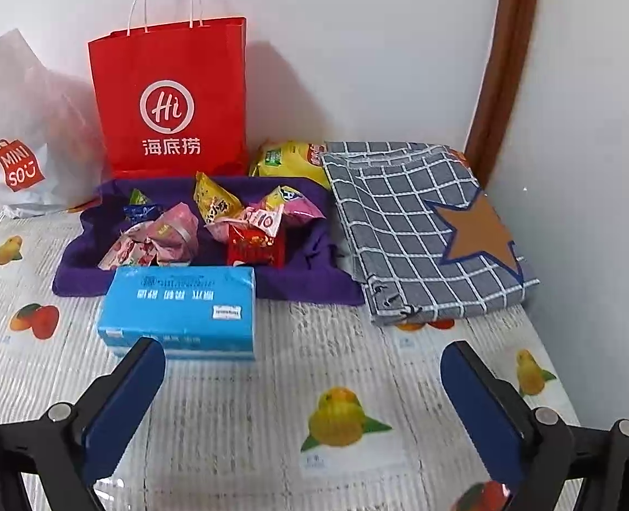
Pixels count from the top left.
Operator: Tell me if the spot at pixel [376, 327] is nearer to the camera than 60 centimeters. Yes or no?
Robot: yes
Operator: Given 17 centimeters, is the spot at pixel [204, 75] nearer the camera than that? Yes or no?
Robot: no
Operator: How far does the spot at pixel [114, 500] lie from the point of view of this shot?
Robot: around 19.8 centimeters
Operator: distance camera the spot at pixel [298, 276]
Robot: around 37.2 centimeters
